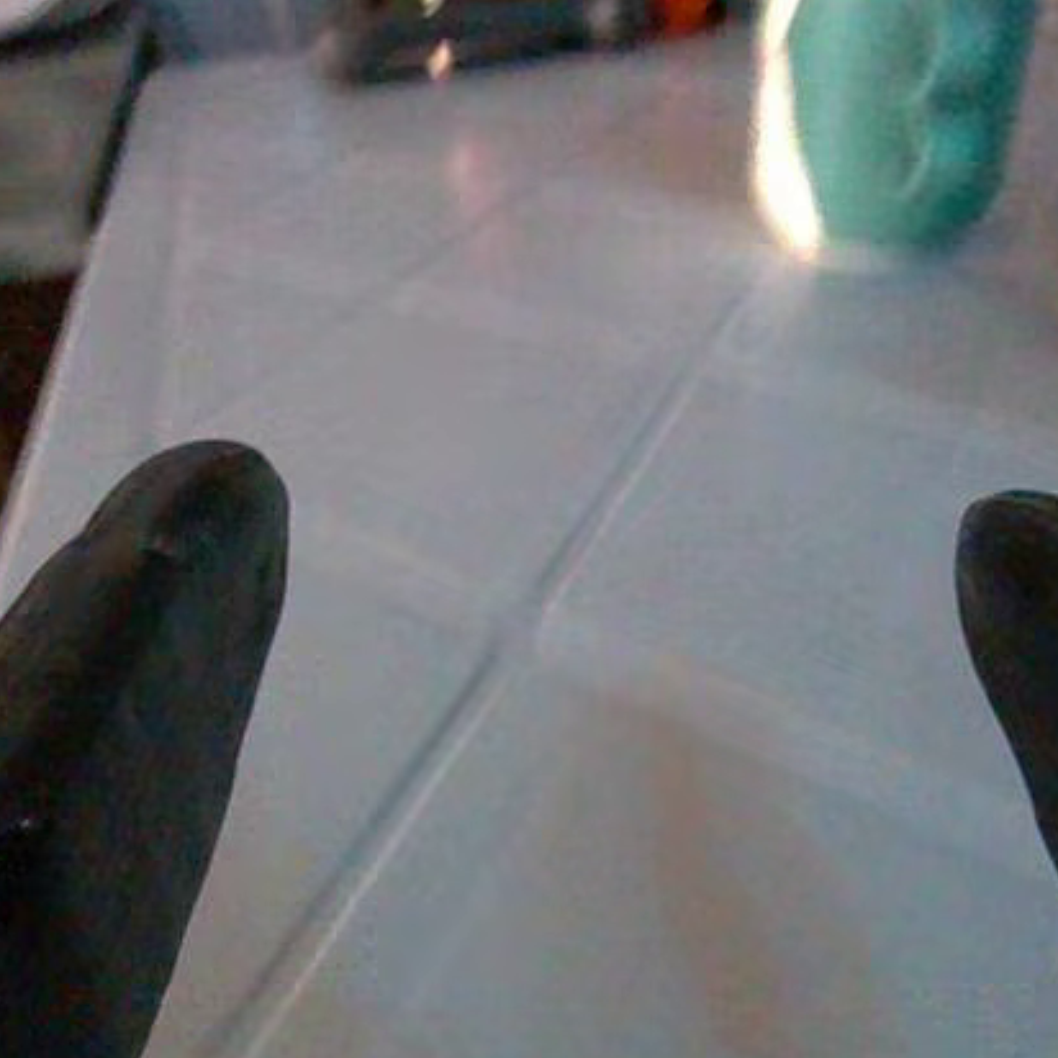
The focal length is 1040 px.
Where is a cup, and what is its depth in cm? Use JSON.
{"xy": [897, 14], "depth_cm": 26.5}
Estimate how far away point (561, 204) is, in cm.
37.9
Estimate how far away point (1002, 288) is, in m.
0.29
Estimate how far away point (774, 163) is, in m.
0.32
